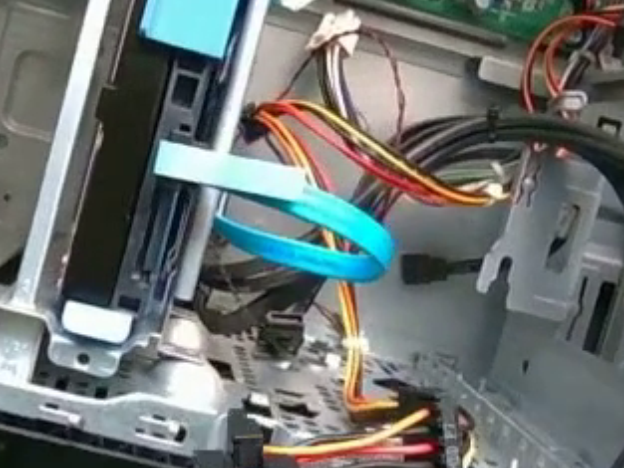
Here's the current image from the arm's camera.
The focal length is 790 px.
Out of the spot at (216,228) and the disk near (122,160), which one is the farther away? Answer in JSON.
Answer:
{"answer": "spot at (216,228)"}
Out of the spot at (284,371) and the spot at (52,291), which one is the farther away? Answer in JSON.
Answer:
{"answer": "spot at (284,371)"}
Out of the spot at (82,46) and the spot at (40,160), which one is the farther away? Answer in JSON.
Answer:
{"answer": "spot at (40,160)"}
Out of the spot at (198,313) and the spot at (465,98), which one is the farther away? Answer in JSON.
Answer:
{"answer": "spot at (465,98)"}
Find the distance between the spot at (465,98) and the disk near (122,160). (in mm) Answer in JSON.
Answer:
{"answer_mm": 208}
